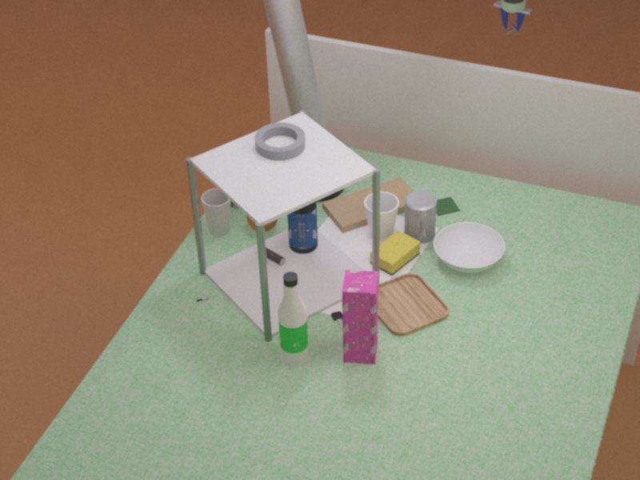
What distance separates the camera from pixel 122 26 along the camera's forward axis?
4835 millimetres

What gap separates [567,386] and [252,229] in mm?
861

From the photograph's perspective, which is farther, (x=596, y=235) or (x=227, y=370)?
(x=596, y=235)

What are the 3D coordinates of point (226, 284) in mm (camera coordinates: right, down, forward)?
(-213, 101, 2688)

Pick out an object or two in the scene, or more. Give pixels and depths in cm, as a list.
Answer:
- sponge [397,252]: 271.6 cm

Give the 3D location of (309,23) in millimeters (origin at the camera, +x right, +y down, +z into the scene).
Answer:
(-44, -884, 4810)

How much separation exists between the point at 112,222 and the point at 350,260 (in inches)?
53.05

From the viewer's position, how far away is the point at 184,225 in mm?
3833

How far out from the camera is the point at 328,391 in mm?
2441

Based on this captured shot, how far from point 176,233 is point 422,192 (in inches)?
49.46

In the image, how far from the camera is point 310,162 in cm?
250.7

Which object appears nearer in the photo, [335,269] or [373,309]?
[373,309]

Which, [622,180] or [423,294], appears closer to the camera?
[423,294]

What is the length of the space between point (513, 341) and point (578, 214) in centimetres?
47.8

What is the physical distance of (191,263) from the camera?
2.762 m

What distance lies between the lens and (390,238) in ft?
9.035

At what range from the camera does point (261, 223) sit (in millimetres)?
2352

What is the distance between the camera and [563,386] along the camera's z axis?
2434 millimetres
